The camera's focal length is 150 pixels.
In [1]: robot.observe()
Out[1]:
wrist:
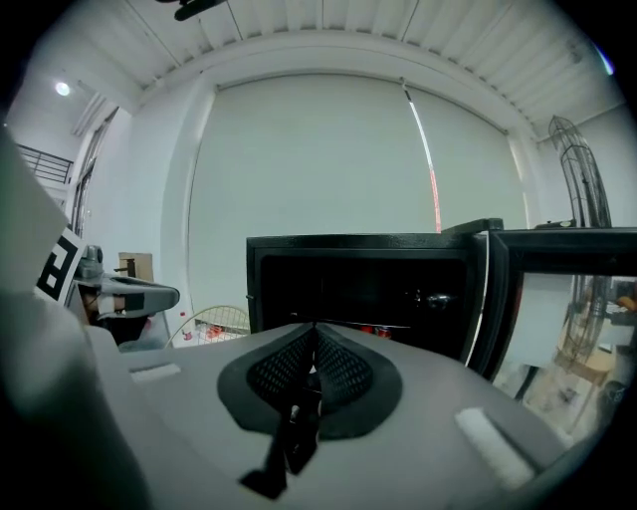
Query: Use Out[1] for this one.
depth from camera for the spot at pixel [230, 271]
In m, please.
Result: about 0.876 meters
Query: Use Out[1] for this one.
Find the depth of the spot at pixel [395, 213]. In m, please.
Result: about 0.845 meters
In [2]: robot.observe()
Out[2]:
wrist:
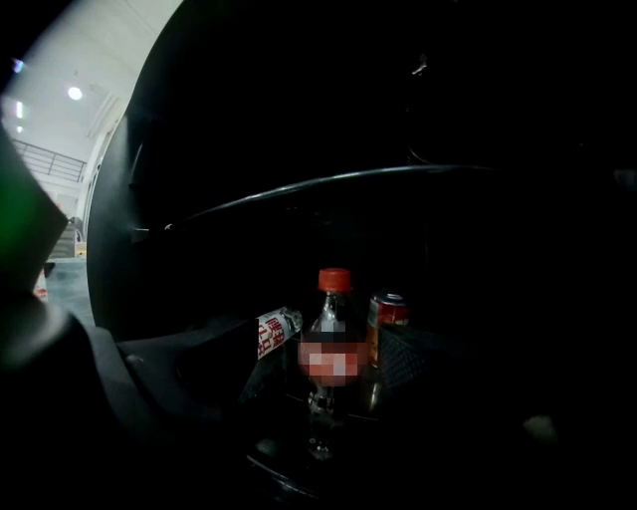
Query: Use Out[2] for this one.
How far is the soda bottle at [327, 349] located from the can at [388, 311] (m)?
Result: about 0.125 meters
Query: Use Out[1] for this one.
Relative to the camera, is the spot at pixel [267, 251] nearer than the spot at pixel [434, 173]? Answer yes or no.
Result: yes
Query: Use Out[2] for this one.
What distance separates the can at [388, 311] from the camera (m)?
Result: about 0.208 meters
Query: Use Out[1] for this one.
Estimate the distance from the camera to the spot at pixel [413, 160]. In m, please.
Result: about 0.836 meters
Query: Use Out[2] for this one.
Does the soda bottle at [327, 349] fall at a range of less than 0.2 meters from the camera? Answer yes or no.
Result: yes
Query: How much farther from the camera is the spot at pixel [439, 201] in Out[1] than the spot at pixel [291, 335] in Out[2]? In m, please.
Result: 0.552 meters
